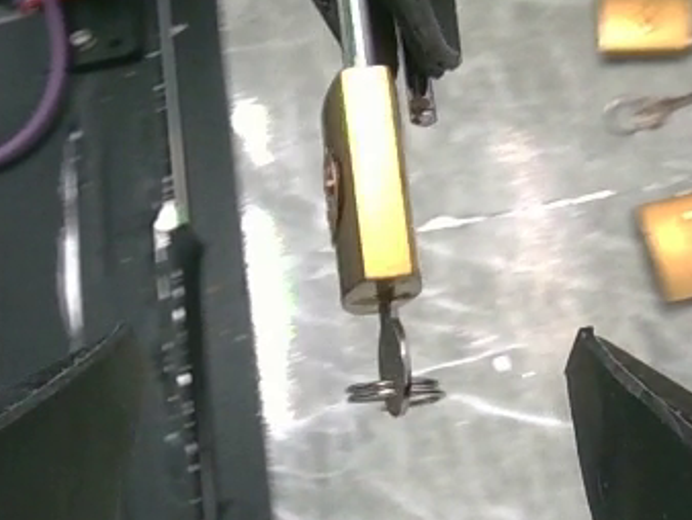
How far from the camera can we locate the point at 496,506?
0.41m

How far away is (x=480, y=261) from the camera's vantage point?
454mm

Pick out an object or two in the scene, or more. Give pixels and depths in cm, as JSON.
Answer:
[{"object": "key", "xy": [392, 363], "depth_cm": 11.8}]

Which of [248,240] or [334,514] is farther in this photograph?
[248,240]

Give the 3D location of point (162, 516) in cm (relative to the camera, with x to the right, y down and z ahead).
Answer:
(-9.8, 13.8, 43.6)

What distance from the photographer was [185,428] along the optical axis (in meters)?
0.45

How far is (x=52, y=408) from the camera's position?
113 mm

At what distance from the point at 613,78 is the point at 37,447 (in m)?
0.44

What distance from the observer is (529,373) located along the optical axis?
43.2 centimetres

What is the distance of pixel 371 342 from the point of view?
450mm

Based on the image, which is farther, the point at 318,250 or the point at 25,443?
the point at 318,250

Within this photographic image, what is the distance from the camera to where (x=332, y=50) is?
0.51m

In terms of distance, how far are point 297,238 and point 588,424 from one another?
1.146ft

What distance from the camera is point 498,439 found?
424 mm

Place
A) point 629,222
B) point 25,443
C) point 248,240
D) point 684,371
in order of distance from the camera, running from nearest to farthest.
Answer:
point 25,443 < point 684,371 < point 629,222 < point 248,240

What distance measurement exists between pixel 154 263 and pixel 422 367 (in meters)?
0.17

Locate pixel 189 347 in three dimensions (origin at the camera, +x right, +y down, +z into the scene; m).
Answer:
(-0.089, 0.050, 0.465)

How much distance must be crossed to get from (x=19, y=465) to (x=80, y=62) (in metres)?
0.47
